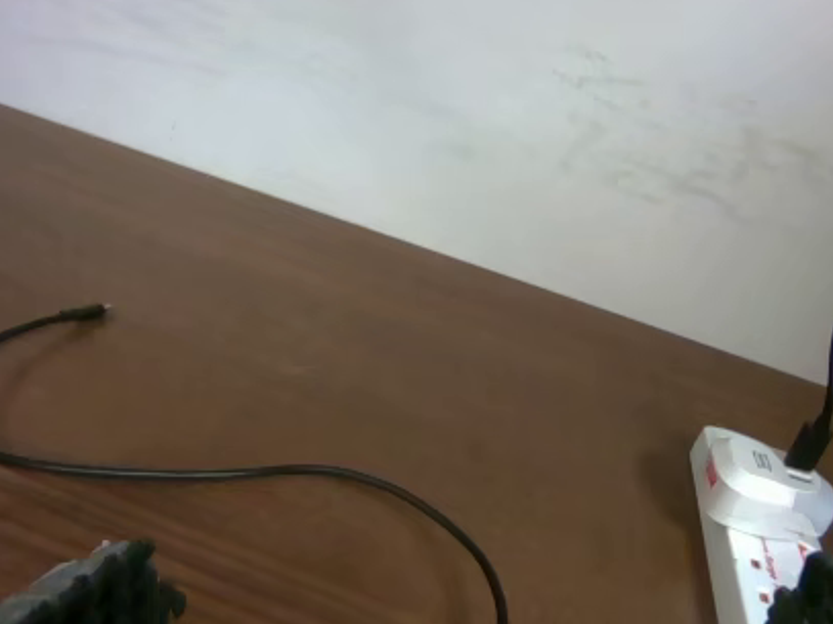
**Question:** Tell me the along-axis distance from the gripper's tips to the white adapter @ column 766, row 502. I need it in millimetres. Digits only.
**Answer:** 212

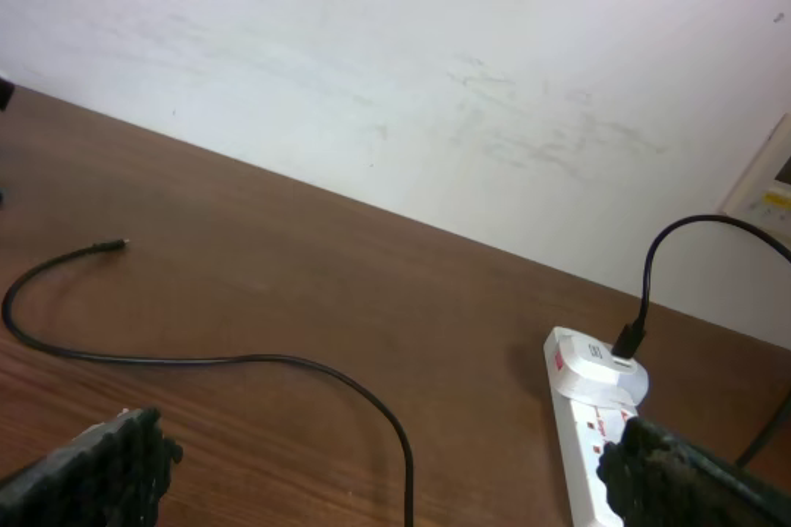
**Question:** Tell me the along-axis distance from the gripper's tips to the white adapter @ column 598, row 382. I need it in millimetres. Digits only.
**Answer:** 212

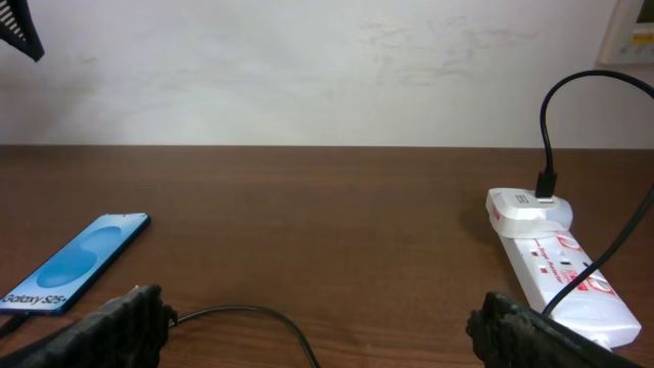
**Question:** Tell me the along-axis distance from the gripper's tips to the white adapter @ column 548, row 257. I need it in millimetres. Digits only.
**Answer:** 181

